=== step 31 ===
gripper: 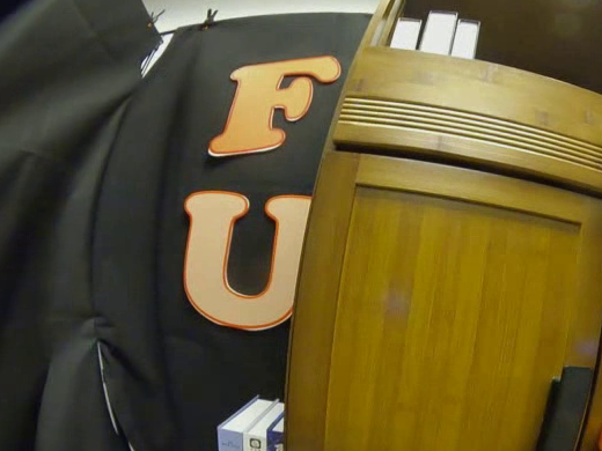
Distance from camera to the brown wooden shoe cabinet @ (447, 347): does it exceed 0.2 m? Yes.
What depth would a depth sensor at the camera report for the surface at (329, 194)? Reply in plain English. Along the camera's viewing axis, the surface at (329, 194) is 0.306 m out.
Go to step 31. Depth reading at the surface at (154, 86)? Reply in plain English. By my estimate, the surface at (154, 86) is 0.908 m from the camera.
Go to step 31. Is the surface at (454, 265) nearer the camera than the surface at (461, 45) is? Yes.
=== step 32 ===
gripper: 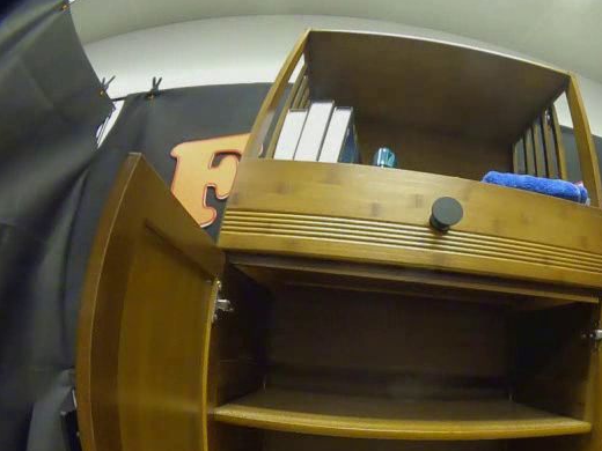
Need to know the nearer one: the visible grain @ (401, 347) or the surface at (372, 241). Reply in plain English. In this photo, of the visible grain @ (401, 347) and the surface at (372, 241), the one closer to the camera is the surface at (372, 241).
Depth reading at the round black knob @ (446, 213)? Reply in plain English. From where the picture was taken, the round black knob @ (446, 213) is about 0.406 m away.
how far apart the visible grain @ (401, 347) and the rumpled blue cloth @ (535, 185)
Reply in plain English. Between the visible grain @ (401, 347) and the rumpled blue cloth @ (535, 185), the distance is 0.457 m.
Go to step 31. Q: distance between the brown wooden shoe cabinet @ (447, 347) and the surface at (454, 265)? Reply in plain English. The vector from the brown wooden shoe cabinet @ (447, 347) to the surface at (454, 265) has a length of 0.077 m.
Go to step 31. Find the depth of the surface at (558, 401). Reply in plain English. The range from the camera to the surface at (558, 401) is 0.198 m.
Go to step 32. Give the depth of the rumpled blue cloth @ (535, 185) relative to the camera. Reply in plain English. The image puts the rumpled blue cloth @ (535, 185) at a depth of 0.479 m.
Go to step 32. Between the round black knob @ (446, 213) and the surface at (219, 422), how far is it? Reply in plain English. In the real scene, the surface at (219, 422) and the round black knob @ (446, 213) are separated by 0.403 m, point to point.
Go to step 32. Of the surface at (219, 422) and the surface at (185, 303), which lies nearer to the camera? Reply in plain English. Comparing the surface at (219, 422) and the surface at (185, 303), the smaller distance from the camera belongs to the surface at (185, 303).
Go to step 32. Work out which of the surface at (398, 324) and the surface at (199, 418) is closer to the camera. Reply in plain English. Between the surface at (398, 324) and the surface at (199, 418), the one closer to the camera is the surface at (199, 418).
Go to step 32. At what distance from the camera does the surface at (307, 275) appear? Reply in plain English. Along the camera's viewing axis, the surface at (307, 275) is 0.490 m out.
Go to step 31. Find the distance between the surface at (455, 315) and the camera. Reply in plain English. The camera's distance to the surface at (455, 315) comes out to 0.265 m.
